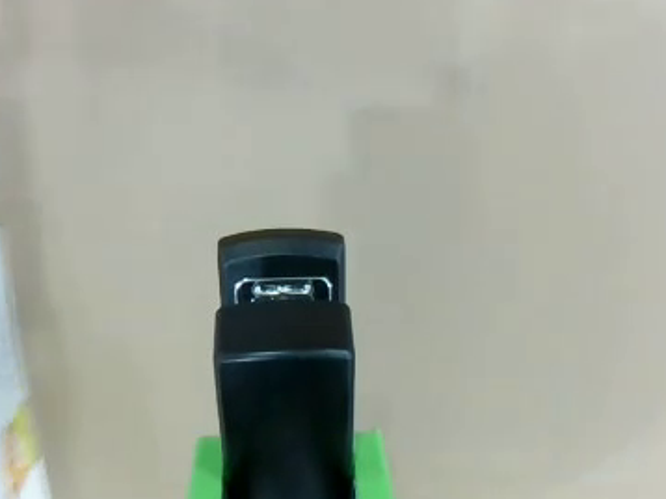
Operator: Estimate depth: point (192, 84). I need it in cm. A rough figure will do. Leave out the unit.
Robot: 31
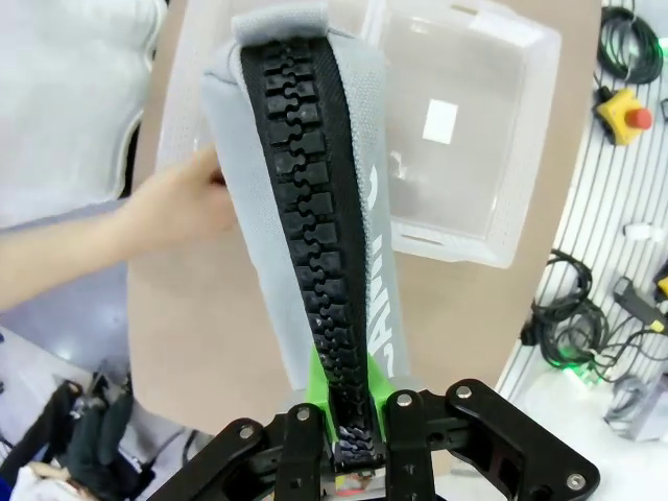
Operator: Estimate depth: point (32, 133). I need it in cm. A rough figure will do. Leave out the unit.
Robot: 34
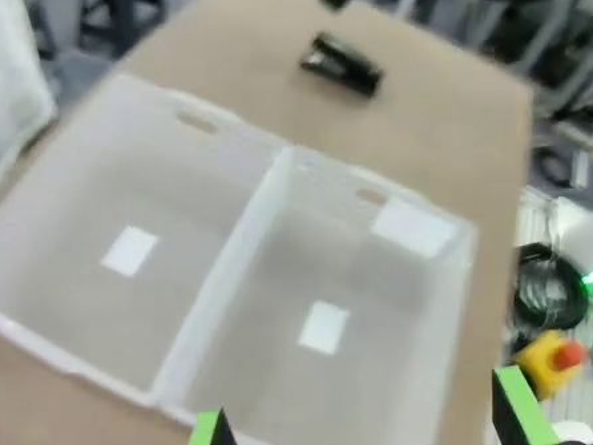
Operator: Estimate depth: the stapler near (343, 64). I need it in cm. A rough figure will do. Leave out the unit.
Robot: 65
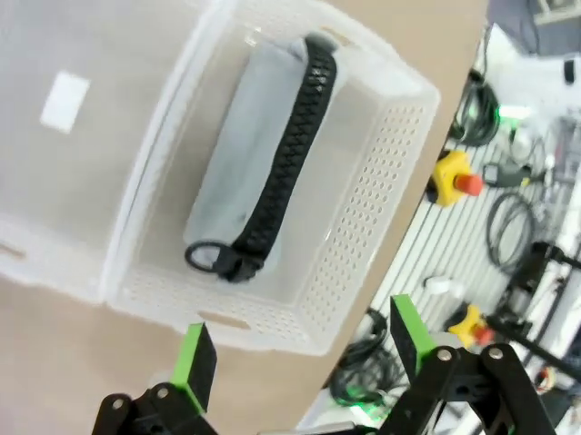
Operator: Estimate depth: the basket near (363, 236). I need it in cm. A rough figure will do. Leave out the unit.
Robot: 32
